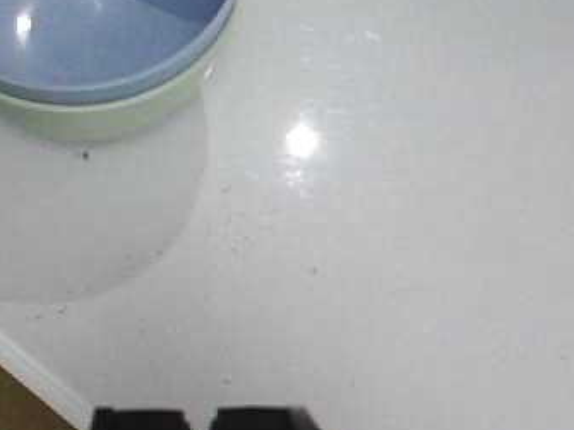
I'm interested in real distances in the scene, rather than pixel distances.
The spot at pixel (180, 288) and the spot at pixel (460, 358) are 117 mm apart.
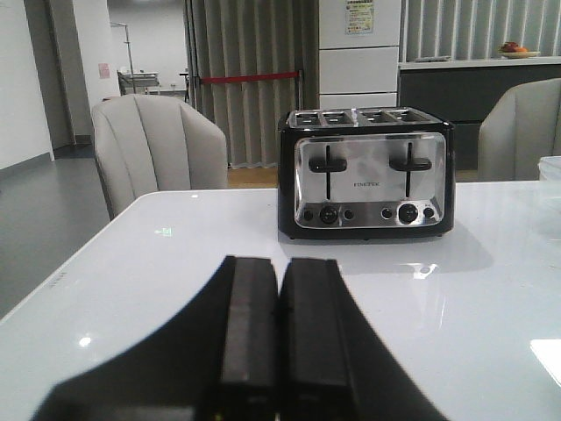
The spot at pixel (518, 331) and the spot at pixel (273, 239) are 361 mm apart.
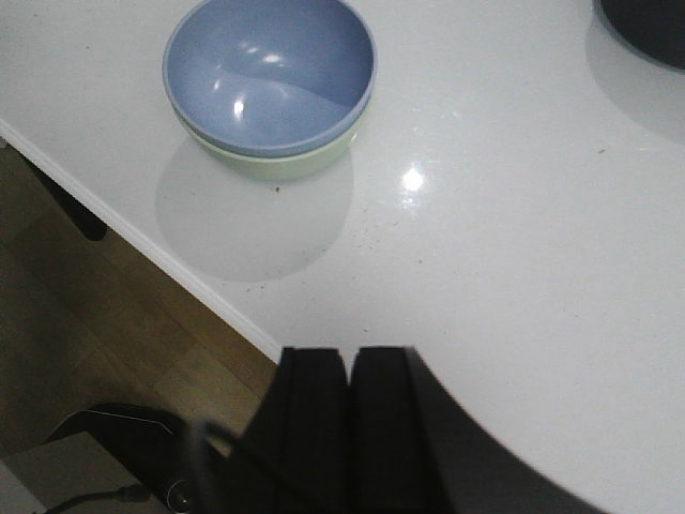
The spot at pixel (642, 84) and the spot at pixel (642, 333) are 214 mm apart.
